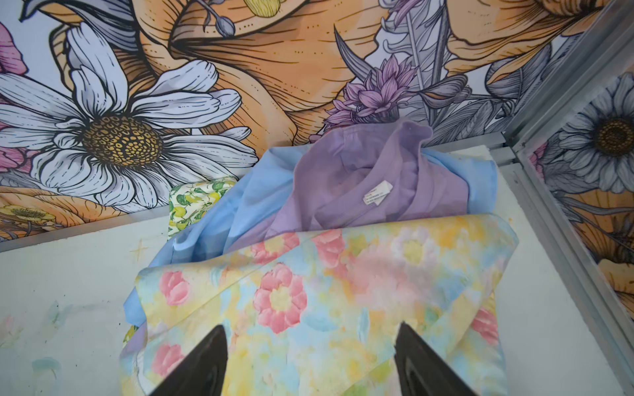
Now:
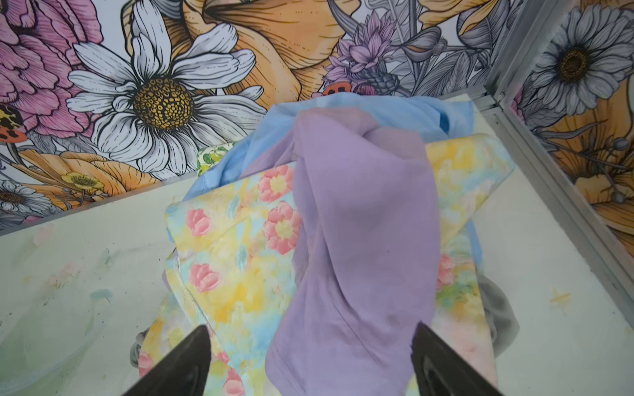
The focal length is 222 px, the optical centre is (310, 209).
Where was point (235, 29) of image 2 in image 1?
[214, 66]
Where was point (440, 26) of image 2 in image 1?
[467, 74]
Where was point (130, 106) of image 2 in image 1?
[78, 143]
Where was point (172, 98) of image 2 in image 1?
[134, 136]
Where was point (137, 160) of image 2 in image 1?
[94, 195]
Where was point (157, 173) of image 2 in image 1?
[122, 206]
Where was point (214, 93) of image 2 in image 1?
[188, 133]
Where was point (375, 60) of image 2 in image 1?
[387, 105]
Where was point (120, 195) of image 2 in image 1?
[77, 227]
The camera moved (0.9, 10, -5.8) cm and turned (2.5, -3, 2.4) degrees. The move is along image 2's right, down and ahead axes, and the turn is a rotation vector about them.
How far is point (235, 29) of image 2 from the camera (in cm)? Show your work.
Match in image 1: (214, 66)
Lens distortion: small, but non-square pixels can throw off triangulation
Estimated depth ≈ 28.8 cm
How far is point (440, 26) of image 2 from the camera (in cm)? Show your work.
Match in image 1: (467, 74)
Lens distortion: small, but non-square pixels can throw off triangulation
Estimated depth ≈ 32.2 cm
